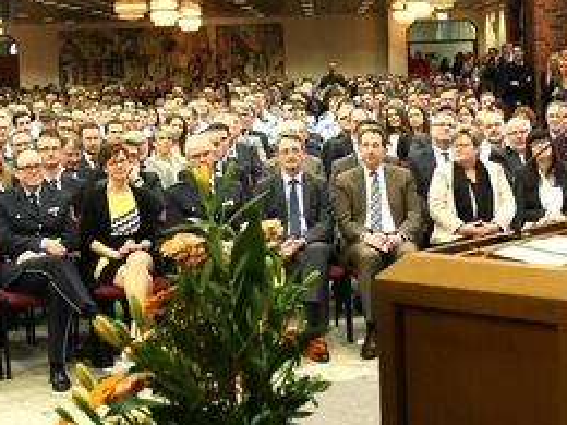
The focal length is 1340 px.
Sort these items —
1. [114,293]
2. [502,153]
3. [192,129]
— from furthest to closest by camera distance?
[192,129], [502,153], [114,293]

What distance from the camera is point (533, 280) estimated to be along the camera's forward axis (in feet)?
8.96

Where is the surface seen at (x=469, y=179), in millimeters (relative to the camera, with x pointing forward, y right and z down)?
(7557, 1034, -186)

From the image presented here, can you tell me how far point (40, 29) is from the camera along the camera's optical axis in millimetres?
31781

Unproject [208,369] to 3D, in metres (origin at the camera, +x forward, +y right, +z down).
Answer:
(2.74, -0.15, 0.32)

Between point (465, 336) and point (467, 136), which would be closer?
point (465, 336)

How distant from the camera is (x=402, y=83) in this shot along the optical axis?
20.0 metres

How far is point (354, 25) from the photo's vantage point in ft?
107

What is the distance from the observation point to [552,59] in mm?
15745

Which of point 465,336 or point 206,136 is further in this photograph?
point 206,136

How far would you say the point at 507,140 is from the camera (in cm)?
864

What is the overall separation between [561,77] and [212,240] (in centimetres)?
1294

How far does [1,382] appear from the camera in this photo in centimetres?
665

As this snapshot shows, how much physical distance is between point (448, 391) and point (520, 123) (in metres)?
5.65

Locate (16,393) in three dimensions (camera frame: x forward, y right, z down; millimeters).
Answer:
(6408, -1281, 869)

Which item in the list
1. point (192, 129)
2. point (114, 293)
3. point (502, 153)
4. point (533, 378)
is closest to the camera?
point (533, 378)

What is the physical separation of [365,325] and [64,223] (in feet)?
5.87

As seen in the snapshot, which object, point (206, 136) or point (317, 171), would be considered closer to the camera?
point (206, 136)

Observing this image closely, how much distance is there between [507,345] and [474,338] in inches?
3.1

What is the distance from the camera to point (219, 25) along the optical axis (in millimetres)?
32304

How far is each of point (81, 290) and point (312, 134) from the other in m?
5.20

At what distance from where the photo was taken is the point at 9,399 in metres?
6.28

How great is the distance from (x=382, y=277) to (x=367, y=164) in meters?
4.50
